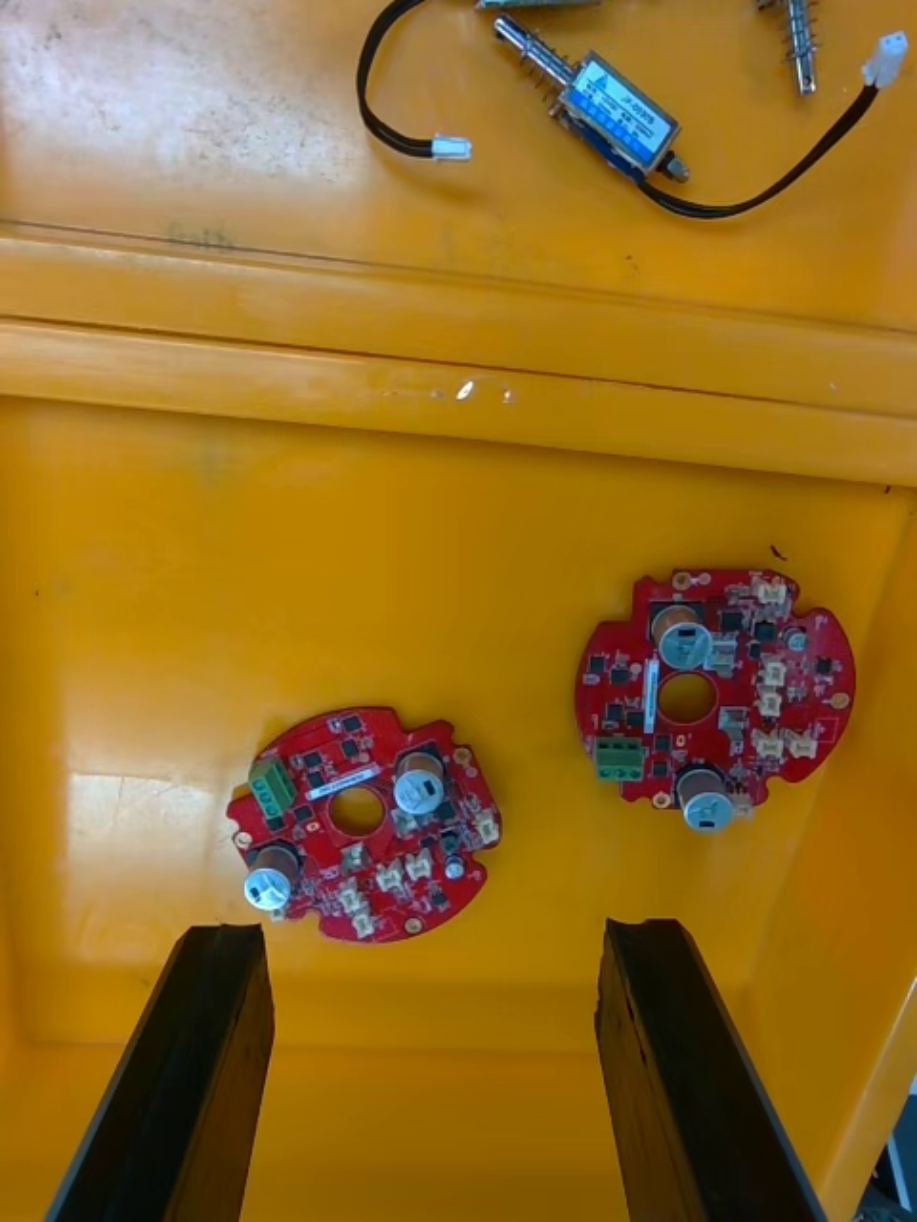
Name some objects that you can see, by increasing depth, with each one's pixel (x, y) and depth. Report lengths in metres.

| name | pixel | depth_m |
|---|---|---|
| red circuit board | [784, 680] | 0.241 |
| red circuit board | [404, 879] | 0.264 |

